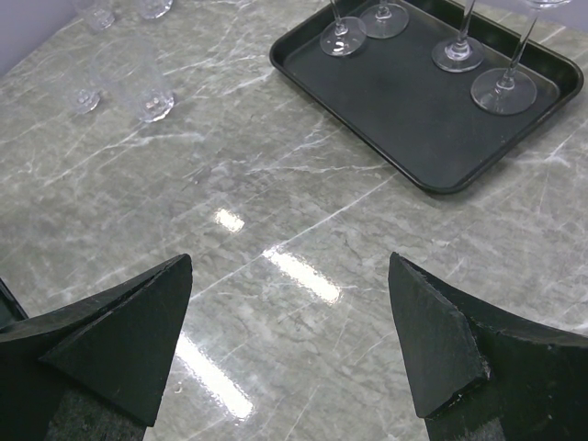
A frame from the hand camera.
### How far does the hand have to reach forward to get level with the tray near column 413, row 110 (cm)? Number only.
31.3

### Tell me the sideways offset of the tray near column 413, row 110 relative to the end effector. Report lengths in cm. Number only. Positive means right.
14.5

